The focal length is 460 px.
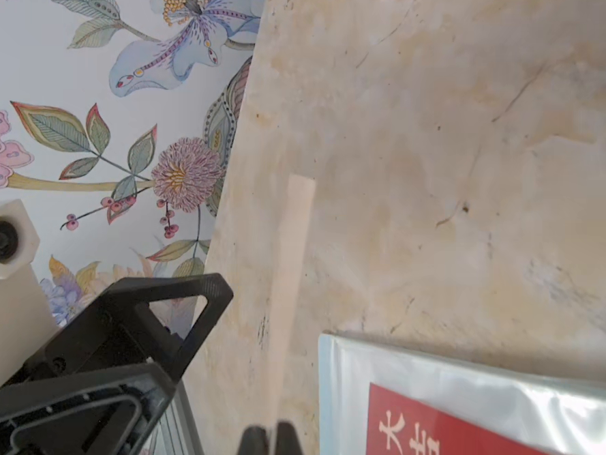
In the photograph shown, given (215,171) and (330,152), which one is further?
(215,171)

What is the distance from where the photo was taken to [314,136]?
0.348 m

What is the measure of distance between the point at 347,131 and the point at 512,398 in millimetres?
180

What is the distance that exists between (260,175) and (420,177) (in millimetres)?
209

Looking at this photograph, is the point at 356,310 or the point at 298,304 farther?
the point at 298,304

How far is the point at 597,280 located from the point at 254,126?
32.8cm

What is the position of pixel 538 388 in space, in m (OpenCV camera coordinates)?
(0.087, 0.055, 0.183)

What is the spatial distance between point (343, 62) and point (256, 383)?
0.870 feet

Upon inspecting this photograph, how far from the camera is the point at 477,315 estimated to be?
219mm

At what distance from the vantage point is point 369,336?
284 mm

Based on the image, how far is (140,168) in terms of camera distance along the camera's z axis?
1.677 ft

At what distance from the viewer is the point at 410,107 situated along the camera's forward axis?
0.853ft

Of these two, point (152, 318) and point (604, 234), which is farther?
point (152, 318)

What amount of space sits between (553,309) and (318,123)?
20.3 centimetres

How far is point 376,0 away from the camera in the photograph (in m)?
0.291

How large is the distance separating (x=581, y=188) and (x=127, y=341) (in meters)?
0.225

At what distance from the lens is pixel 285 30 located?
401mm

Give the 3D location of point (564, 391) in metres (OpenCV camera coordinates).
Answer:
(0.092, 0.054, 0.176)

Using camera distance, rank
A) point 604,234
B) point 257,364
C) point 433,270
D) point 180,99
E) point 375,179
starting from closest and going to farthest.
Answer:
1. point 604,234
2. point 433,270
3. point 375,179
4. point 257,364
5. point 180,99

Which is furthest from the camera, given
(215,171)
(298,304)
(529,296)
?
(215,171)

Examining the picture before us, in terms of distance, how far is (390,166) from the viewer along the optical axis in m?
0.273

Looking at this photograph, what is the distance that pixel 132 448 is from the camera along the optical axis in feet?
0.610

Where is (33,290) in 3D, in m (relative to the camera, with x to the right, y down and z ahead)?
(-0.135, 0.028, 0.219)
